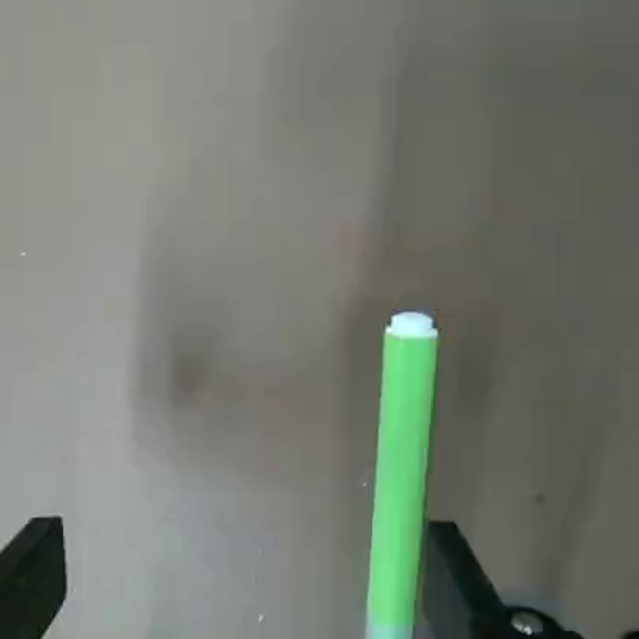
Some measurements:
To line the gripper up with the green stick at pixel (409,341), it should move 45 mm right and 45 mm up.
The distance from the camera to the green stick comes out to 176 mm.
